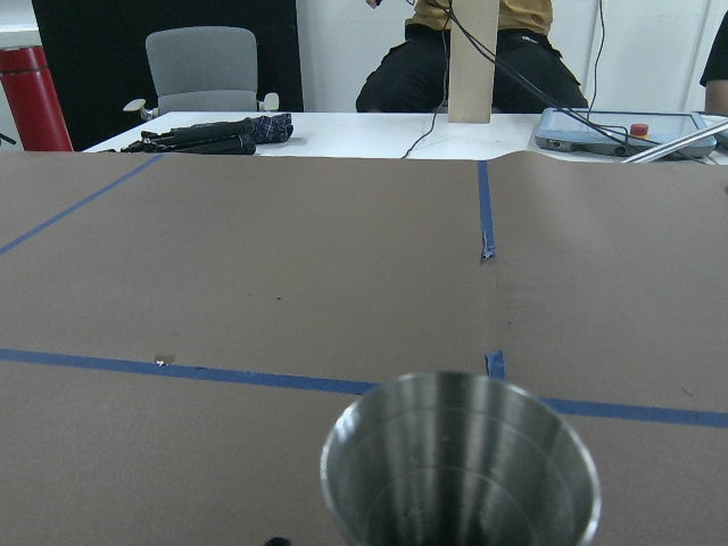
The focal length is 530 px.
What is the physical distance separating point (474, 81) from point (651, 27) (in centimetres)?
150.6

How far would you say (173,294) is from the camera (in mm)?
379

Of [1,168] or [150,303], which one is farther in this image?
[1,168]

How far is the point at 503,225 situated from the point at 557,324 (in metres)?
0.149

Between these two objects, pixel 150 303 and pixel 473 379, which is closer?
pixel 473 379

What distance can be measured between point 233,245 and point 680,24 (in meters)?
2.405

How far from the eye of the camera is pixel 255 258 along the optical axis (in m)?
0.422

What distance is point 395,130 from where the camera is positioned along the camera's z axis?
114.5 centimetres

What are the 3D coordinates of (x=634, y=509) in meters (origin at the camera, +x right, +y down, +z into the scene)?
(0.110, 0.095, 0.215)

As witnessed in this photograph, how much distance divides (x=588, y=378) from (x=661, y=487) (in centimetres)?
7.1

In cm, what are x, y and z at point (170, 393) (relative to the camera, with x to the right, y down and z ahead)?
(-10.6, 6.4, 28.7)

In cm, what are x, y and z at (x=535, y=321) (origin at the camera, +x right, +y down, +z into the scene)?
(10.8, 2.9, 33.4)

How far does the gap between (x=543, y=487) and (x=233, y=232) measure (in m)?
0.400

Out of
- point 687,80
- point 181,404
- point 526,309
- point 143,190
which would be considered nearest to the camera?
point 181,404

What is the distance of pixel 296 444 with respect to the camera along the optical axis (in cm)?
25.2

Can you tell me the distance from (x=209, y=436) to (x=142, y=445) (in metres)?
0.032

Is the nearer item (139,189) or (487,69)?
(139,189)

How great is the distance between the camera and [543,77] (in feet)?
4.376

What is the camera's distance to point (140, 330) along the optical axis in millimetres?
340

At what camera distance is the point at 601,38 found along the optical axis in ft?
7.201

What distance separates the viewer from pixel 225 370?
0.302 metres

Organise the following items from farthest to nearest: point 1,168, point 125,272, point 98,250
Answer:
point 1,168 > point 98,250 > point 125,272

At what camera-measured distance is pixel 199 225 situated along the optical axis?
1.582 ft
